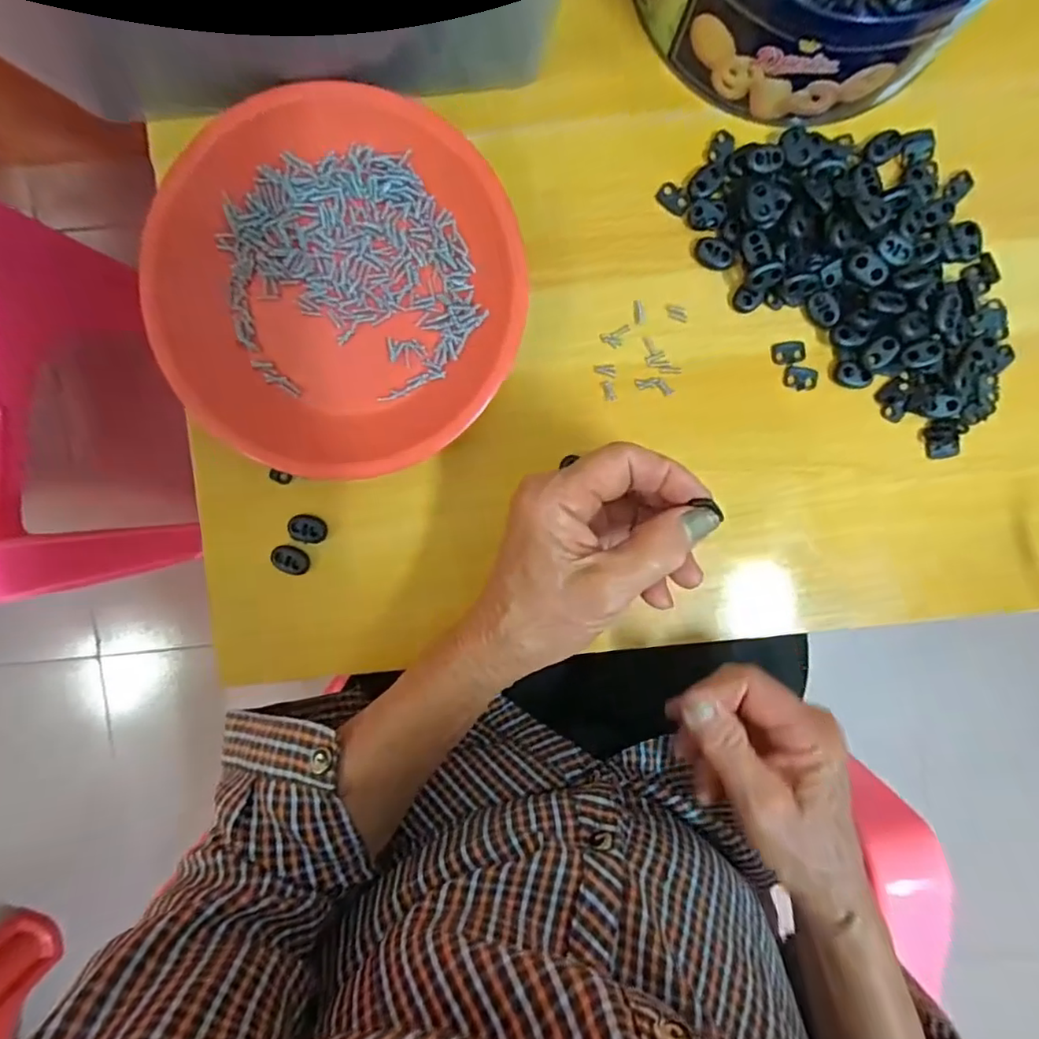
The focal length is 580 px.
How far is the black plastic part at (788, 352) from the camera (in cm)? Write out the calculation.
Opposite edges: (770, 354), (806, 354)
Actual size ~ 2.0 cm
Size in pixels = 806 - 770 = 36 px
Distance from the camera = focal length * actual size / size in pixels = 580 * 2.0 / 36 = 32.2 cm
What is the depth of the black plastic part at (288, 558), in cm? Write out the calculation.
Opposite edges: (270, 560), (310, 560)
Actual size ~ 2.3 cm
Size in pixels = 310 - 270 = 40 px
Distance from the camera = focal length * actual size / size in pixels = 580 * 2.3 / 40 = 33.4 cm
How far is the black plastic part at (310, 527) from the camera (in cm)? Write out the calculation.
Opposite edges: (287, 529), (328, 529)
Actual size ~ 2.3 cm
Size in pixels = 328 - 287 = 41 px
Distance from the camera = focal length * actual size / size in pixels = 580 * 2.3 / 41 = 32.5 cm
